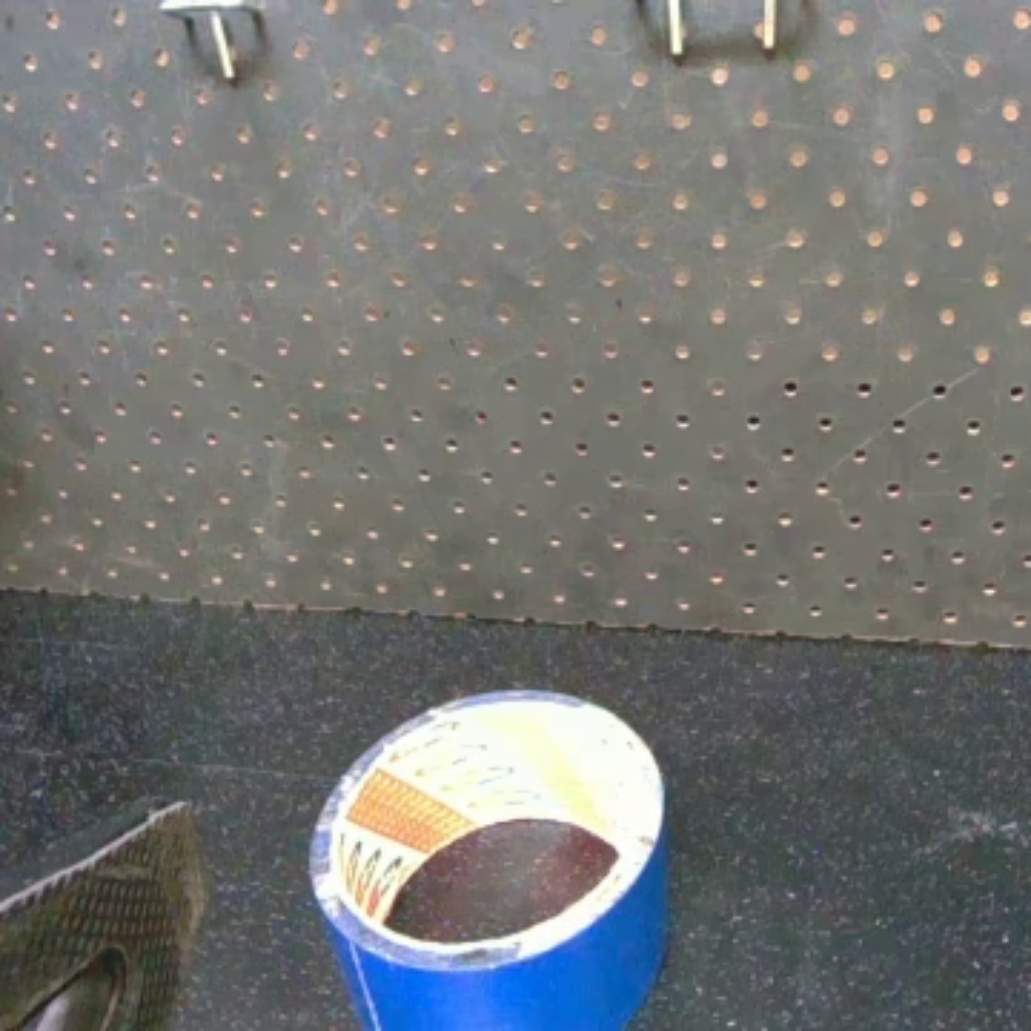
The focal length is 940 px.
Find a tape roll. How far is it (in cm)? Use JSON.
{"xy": [508, 757], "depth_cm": 28.0}
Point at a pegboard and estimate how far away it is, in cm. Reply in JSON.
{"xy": [978, 319], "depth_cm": 31.3}
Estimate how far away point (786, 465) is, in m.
0.35
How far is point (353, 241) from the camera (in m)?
0.34
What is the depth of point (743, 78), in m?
0.29
